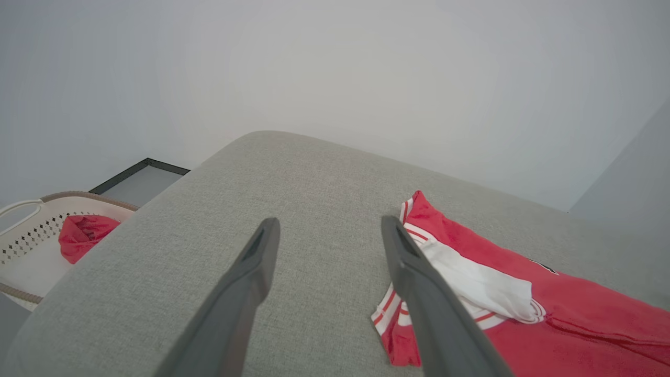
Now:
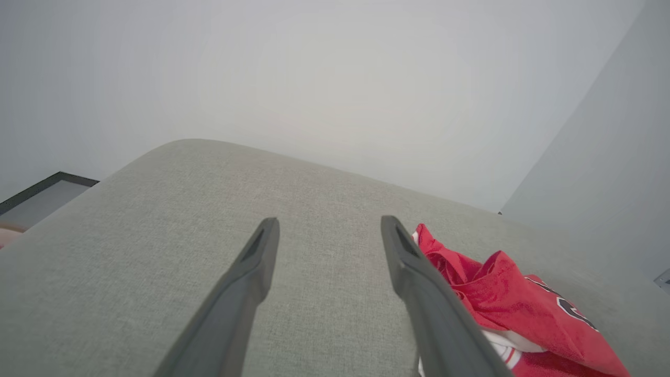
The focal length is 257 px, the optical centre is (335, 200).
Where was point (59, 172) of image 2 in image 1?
[147, 158]
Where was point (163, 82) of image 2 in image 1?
[239, 79]
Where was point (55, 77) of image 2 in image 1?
[148, 74]
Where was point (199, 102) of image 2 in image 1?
[269, 96]
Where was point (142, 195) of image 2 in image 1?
[236, 178]
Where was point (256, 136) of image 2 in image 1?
[319, 128]
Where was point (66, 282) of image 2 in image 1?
[189, 245]
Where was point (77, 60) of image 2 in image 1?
[167, 59]
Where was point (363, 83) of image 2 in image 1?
[427, 75]
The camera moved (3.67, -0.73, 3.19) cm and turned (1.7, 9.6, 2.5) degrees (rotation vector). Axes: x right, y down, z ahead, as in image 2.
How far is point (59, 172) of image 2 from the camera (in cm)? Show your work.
In image 1: (147, 158)
Lens distortion: too large to triangulate
Depth by eye ~ 79.2 cm
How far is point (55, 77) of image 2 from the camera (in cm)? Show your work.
In image 1: (148, 74)
Lens distortion: too large to triangulate
Depth by eye ~ 63.4 cm
